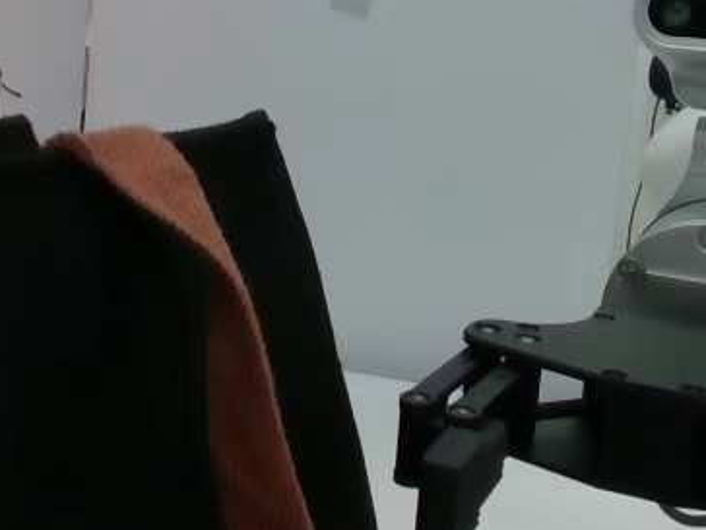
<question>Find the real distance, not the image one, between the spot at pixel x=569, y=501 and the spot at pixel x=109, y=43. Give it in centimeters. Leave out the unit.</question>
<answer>47.9</answer>
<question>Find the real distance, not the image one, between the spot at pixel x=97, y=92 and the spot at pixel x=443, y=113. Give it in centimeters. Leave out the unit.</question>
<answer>26.3</answer>
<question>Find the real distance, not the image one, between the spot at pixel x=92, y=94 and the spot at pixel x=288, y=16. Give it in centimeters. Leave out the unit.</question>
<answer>16.4</answer>
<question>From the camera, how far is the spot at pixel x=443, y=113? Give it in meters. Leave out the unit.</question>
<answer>0.823</answer>
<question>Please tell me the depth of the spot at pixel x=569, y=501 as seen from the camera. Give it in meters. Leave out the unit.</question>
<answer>0.646</answer>
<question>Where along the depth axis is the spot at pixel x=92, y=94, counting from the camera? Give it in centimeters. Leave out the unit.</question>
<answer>88.9</answer>
